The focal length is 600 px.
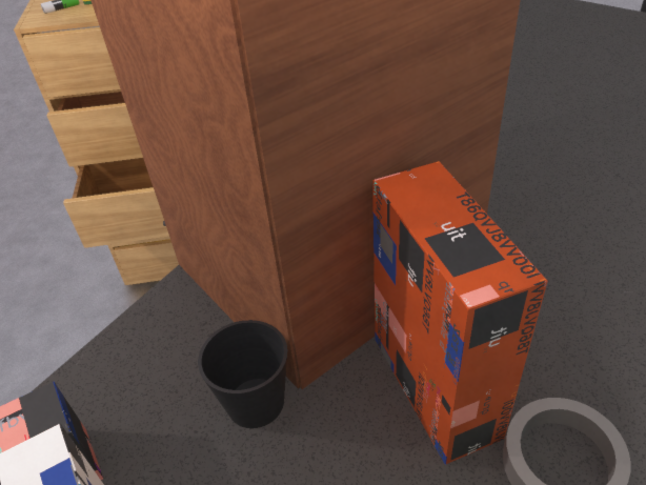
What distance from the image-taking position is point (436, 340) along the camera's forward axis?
17.44 inches

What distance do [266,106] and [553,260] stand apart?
0.439 m

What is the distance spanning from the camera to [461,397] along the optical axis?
1.454 feet

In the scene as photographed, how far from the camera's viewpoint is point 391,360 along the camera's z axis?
0.576 metres

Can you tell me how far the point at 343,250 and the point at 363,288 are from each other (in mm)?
66

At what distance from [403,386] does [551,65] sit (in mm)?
695

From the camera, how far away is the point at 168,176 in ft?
1.882

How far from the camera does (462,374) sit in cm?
42.1

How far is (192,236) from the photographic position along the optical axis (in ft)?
2.007

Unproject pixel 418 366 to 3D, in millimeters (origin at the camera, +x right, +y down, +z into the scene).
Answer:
(80, 104, 503)

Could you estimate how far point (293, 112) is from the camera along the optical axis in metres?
0.390

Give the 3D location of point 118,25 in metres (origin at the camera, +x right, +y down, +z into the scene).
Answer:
(-0.160, -0.170, 0.483)

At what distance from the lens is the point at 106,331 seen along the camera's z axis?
649mm

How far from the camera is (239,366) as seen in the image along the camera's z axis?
0.572m

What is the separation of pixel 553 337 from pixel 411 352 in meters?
0.183

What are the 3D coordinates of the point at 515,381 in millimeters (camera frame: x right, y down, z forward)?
(149, 108, 460)
